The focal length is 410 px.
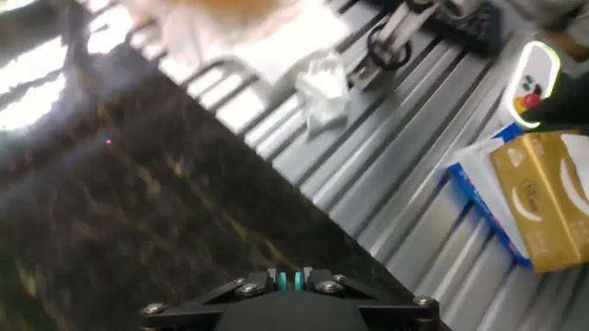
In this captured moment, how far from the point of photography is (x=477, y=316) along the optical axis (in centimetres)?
42.9

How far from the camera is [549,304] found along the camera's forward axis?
1.524 ft

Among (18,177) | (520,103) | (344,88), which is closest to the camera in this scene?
(18,177)

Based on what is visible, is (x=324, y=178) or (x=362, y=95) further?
(x=362, y=95)

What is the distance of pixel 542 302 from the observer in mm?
462

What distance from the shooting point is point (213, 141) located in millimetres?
414

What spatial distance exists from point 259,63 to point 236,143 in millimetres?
100

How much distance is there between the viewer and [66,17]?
0.42m

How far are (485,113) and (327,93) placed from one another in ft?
0.78

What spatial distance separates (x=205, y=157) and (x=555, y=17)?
1.02 metres

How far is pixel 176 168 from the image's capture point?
1.280 feet

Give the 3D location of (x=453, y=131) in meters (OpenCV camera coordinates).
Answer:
(0.197, -0.039, 0.527)

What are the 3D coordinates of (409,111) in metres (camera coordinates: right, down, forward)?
(0.140, -0.062, 0.518)

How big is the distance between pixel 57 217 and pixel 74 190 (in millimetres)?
25

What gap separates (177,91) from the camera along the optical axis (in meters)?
0.42

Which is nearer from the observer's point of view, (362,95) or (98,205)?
(98,205)

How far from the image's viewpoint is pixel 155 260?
1.153 ft

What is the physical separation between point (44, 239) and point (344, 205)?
0.886 feet

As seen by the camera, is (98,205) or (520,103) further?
(520,103)

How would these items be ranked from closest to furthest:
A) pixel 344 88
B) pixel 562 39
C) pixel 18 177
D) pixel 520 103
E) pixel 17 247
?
pixel 17 247 < pixel 18 177 < pixel 344 88 < pixel 520 103 < pixel 562 39

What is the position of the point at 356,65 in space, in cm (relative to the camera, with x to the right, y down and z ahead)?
(7.2, -11.7, 50.7)

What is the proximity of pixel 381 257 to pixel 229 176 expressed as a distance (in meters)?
0.17

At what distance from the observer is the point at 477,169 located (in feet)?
1.51
